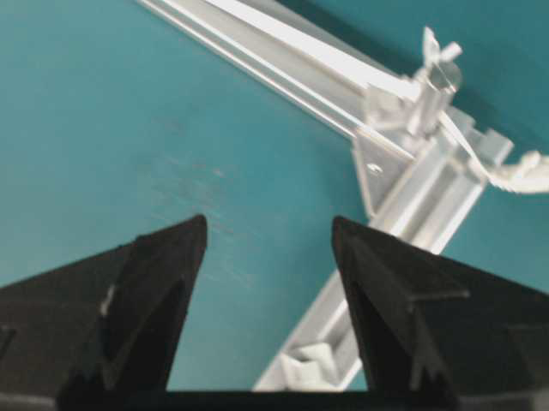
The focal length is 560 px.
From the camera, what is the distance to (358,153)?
10.79 inches

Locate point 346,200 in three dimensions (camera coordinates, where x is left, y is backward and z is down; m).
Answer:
(-0.037, -0.277, -0.006)

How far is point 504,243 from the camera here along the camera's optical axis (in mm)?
263

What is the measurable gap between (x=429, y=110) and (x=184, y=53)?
0.139 meters

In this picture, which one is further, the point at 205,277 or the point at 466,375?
the point at 205,277

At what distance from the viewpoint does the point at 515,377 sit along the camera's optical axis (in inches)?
2.55

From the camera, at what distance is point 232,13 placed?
28.4 centimetres

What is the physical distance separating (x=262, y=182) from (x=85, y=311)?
211 millimetres

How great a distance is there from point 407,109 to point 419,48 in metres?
0.054

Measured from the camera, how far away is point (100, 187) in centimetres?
29.6

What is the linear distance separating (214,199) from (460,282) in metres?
0.209

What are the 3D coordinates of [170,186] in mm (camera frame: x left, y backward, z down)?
(53, -291, -14)

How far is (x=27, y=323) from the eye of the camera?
7.6cm

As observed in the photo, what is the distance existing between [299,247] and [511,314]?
7.86 inches

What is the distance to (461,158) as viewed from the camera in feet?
0.876

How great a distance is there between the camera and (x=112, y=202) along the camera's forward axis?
0.294 m

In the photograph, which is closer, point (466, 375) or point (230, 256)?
point (466, 375)

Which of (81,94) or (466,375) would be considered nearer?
(466,375)

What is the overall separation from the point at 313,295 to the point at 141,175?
0.110 m

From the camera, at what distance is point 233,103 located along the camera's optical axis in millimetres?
296

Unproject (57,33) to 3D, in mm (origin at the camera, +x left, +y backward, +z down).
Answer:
(123, -319, -103)
